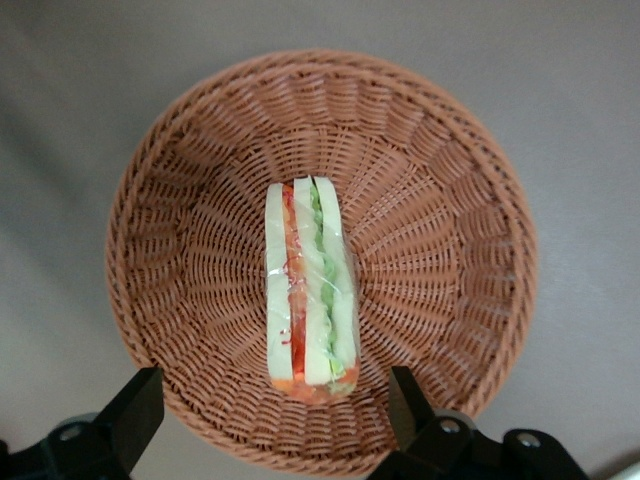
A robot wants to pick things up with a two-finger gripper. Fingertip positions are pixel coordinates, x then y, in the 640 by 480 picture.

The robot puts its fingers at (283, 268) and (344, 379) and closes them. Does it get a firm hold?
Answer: No

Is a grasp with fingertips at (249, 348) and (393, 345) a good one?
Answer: Yes

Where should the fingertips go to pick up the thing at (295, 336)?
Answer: [[249, 341], [383, 305]]

